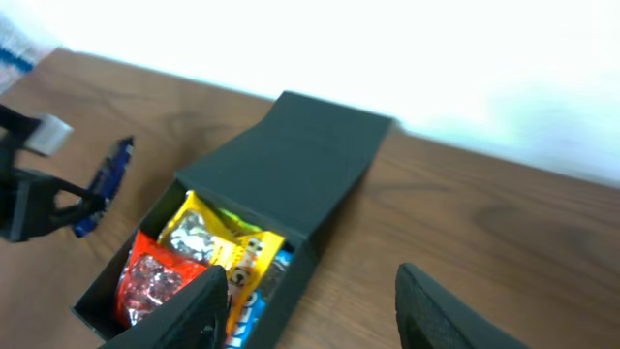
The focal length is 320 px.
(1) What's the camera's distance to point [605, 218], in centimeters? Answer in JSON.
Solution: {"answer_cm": 35.0}
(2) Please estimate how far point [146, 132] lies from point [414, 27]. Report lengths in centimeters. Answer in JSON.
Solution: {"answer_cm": 48.2}
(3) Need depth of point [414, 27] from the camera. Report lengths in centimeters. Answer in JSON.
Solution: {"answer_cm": 36.3}
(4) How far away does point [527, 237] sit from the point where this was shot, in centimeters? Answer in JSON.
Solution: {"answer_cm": 35.6}
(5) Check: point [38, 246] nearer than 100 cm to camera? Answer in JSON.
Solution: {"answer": true}
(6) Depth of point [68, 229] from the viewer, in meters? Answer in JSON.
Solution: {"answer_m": 0.496}
